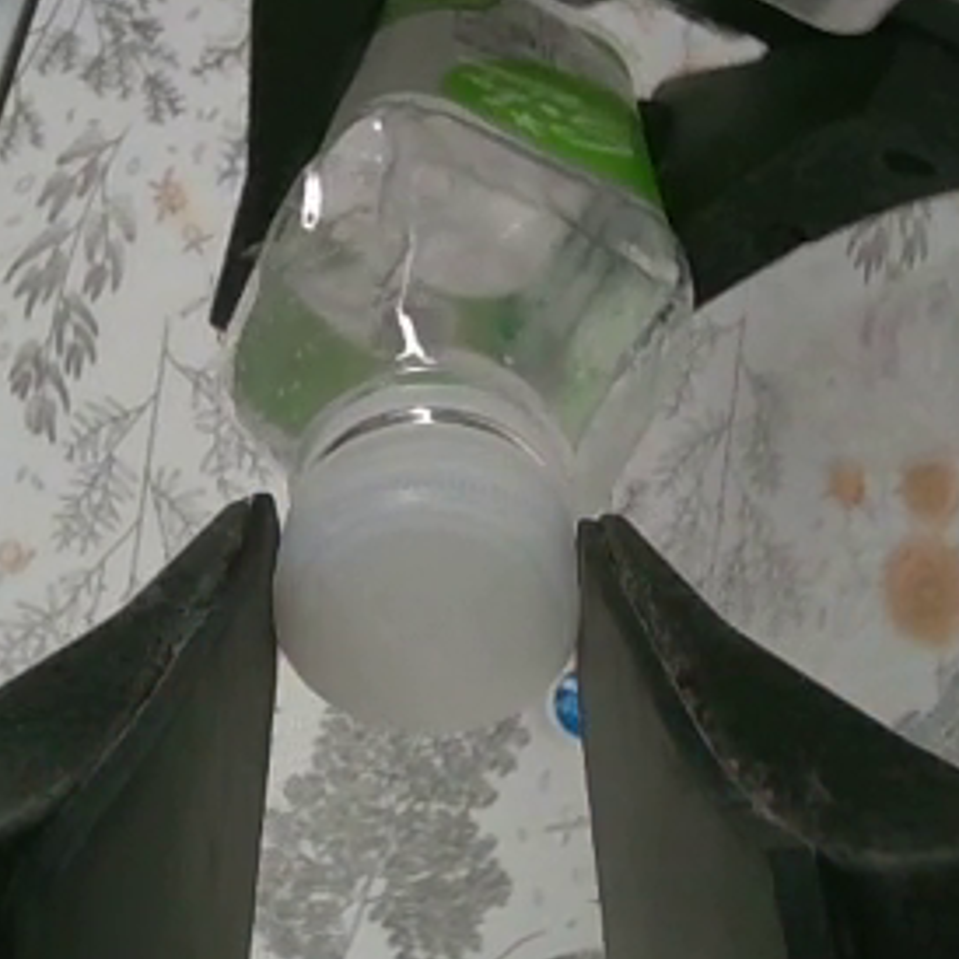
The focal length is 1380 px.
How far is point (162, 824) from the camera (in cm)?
8.4
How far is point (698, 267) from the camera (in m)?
0.21
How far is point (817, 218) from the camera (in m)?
0.20
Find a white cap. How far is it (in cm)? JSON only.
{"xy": [425, 575], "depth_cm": 13.8}
